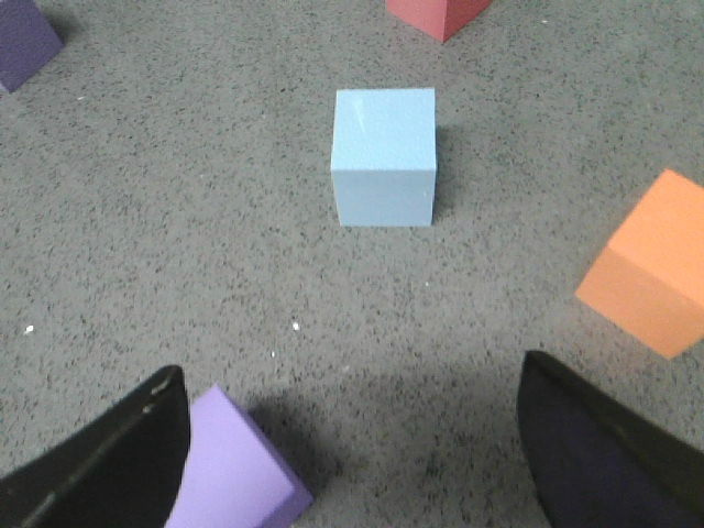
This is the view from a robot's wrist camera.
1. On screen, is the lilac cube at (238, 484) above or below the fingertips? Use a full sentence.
In the camera image, the lilac cube at (238, 484) is below the fingertips.
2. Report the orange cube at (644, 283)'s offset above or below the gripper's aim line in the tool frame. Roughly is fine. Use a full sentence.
For the arm to point straight at the orange cube at (644, 283), its up/down shift in the gripper's own frame is 38 mm down.
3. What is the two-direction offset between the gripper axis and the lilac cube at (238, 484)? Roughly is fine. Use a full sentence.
In its own frame, the gripper should go toward the lilac cube at (238, 484) by 50 mm left and 101 mm down.
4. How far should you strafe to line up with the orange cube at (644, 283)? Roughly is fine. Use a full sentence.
Measured left/right from the fingertips, the orange cube at (644, 283) sits 141 mm right.
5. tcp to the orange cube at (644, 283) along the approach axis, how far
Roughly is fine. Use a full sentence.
The fingertips would draw even with the orange cube at (644, 283) after a forward move of 150 mm.
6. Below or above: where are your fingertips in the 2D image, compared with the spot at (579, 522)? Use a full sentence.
In the 2D image, the fingertips are above the spot at (579, 522).
